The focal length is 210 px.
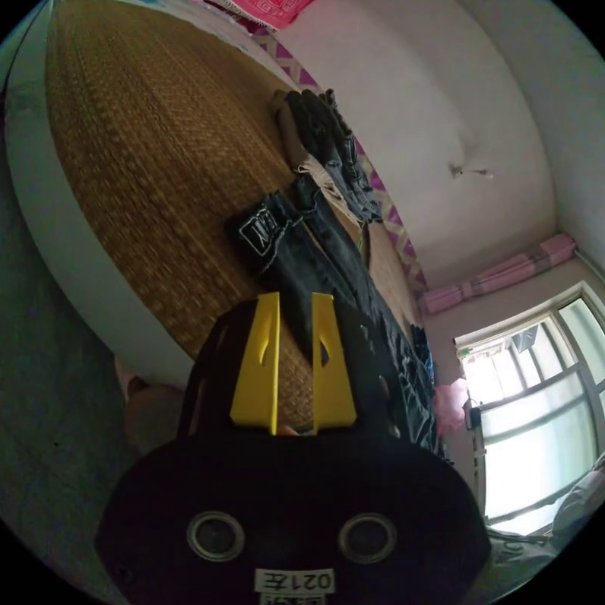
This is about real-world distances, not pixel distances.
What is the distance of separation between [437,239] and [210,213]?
9.556ft

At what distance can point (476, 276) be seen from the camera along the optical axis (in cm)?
225.7

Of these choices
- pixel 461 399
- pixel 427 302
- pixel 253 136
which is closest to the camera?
pixel 253 136

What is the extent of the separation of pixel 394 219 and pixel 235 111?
8.159 feet

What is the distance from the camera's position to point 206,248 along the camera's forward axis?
20.1 cm

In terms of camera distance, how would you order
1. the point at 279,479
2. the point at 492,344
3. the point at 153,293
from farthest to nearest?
the point at 492,344, the point at 153,293, the point at 279,479

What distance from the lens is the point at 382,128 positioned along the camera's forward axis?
174.4cm

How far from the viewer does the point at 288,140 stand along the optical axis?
1.489 ft

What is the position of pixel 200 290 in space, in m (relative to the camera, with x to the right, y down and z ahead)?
(-0.095, -0.010, 0.187)

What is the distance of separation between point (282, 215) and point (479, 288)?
9.656 ft

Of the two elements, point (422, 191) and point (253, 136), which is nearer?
point (253, 136)

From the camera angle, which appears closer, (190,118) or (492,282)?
(190,118)

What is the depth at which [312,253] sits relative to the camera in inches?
13.70

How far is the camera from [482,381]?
179.0 centimetres

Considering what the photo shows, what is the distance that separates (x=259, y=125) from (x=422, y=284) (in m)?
3.024

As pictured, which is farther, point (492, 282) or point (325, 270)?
point (492, 282)

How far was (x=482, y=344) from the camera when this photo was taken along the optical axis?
195.2 cm

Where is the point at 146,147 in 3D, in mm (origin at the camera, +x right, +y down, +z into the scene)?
(-167, -163, 156)

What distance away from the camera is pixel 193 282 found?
0.183 metres

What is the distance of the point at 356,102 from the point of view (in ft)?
5.287

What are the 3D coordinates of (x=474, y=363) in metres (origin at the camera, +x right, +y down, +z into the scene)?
(1.951, 0.711, 1.945)

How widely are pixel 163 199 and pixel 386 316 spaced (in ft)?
2.418

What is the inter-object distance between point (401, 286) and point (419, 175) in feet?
4.607
